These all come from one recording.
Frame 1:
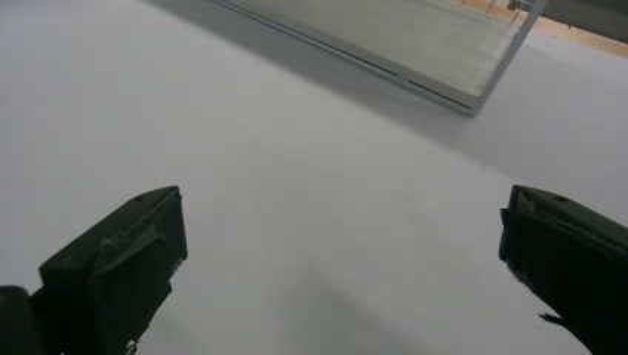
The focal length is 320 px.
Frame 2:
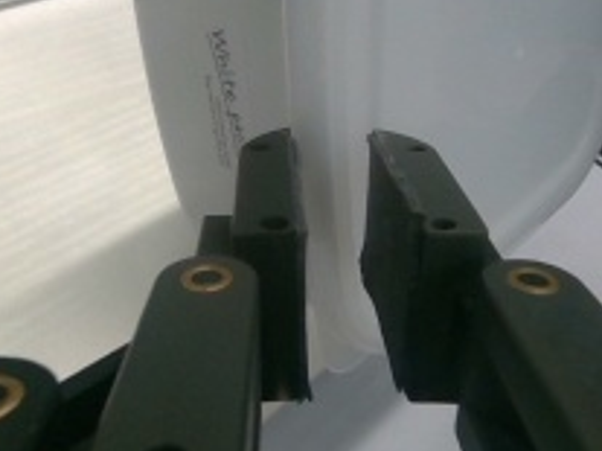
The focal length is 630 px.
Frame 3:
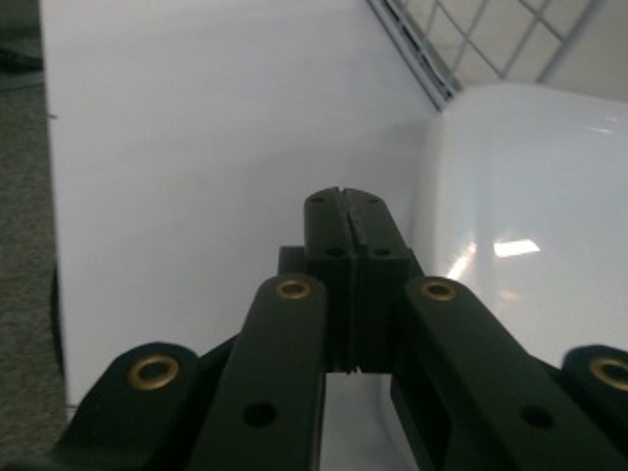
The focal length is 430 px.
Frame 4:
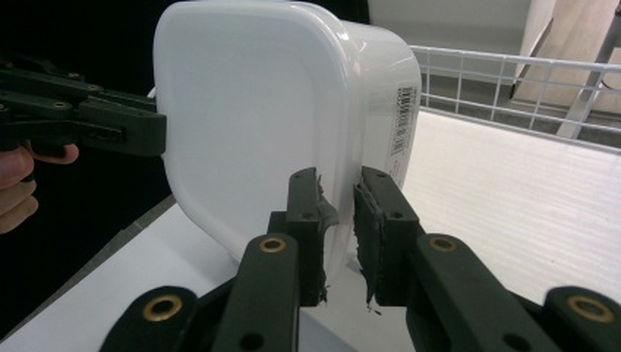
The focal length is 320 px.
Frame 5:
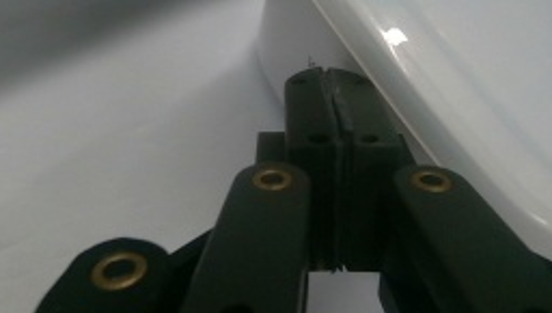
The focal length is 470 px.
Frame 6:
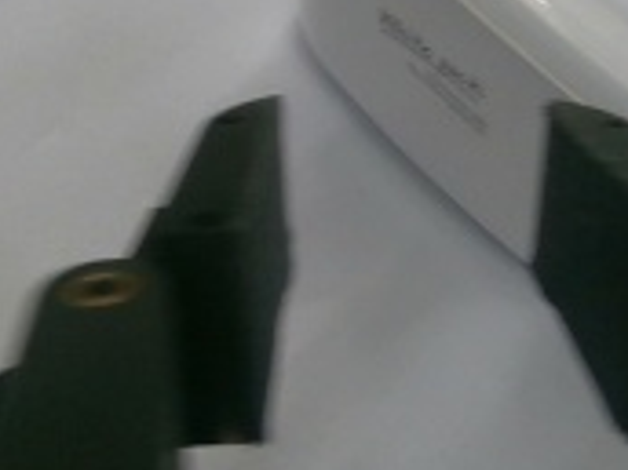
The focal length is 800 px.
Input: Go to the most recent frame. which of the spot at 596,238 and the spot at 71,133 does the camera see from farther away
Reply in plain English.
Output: Between the spot at 596,238 and the spot at 71,133, the more distant from the lens is the spot at 71,133.
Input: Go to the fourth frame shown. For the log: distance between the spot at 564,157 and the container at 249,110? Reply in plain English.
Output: The distance of the spot at 564,157 from the container at 249,110 is about 8 inches.
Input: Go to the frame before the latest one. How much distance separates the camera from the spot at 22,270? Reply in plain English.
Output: Along the camera's viewing axis, the spot at 22,270 is 5 inches out.
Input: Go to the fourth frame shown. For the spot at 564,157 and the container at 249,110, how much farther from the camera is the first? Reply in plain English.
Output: The camera's distance to the spot at 564,157 is greater than its distance to the container at 249,110 by 2 inches.
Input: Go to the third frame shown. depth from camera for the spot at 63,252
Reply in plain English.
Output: The camera sees the spot at 63,252 at a depth of 6 inches.
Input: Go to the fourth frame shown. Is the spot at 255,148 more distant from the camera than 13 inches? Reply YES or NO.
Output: NO
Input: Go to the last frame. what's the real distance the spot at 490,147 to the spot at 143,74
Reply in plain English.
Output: The spot at 143,74 lies at a distance from the spot at 490,147 of about 3 inches.
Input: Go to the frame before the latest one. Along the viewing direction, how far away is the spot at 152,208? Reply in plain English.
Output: Looking through the camera, the spot at 152,208 is about 5 inches away.
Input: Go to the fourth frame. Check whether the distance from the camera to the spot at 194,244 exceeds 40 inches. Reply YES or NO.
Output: NO
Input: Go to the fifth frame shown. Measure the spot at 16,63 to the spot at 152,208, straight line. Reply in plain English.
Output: The real-world distance between the spot at 16,63 and the spot at 152,208 is approximately 2 inches.
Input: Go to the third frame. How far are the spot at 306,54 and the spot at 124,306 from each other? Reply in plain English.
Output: The direct distance between the spot at 306,54 and the spot at 124,306 works out to 6 inches.
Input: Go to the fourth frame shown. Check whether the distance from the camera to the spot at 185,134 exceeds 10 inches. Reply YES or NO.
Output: NO
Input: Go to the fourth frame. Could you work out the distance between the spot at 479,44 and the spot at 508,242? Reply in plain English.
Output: In the real scene, the spot at 479,44 and the spot at 508,242 are separated by 61 inches, point to point.
